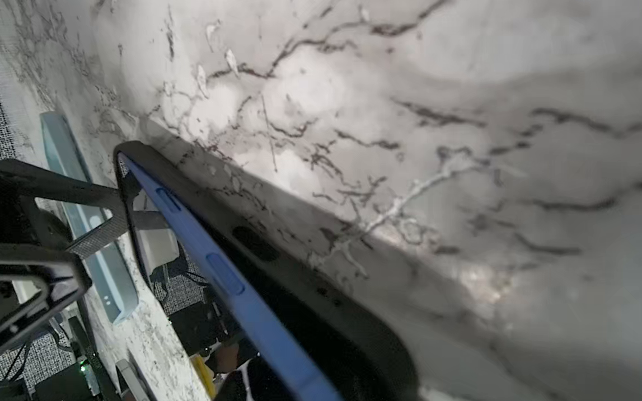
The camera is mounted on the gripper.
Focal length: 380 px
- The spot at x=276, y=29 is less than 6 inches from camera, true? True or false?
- True
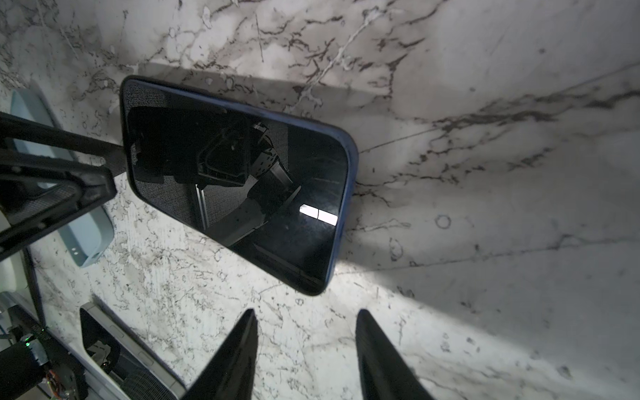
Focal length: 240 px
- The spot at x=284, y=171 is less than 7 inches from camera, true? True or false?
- True
